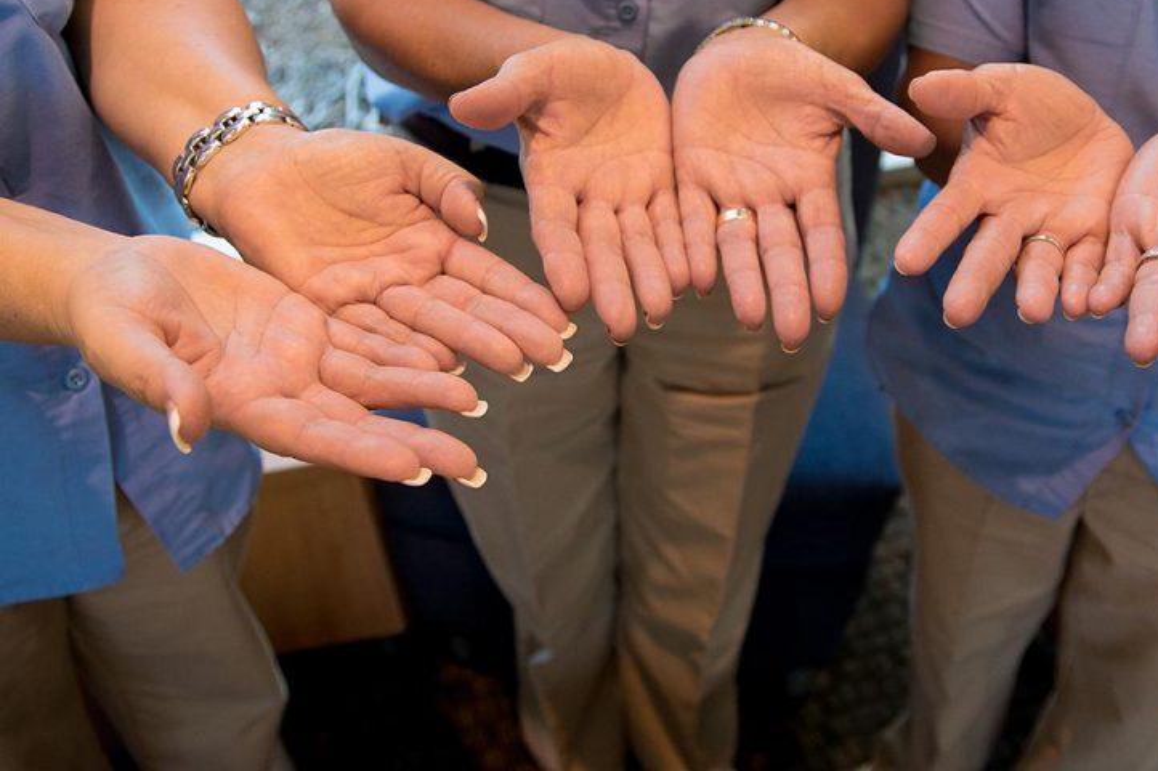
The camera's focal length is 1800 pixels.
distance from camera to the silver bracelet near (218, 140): 95.0 centimeters.
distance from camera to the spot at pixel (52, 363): 93.3 centimeters.
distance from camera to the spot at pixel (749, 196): 95.8 centimeters.
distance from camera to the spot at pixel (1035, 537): 111.3 centimeters.
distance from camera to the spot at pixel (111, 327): 79.8 centimeters.
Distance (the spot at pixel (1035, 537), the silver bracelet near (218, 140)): 53.9 centimeters.
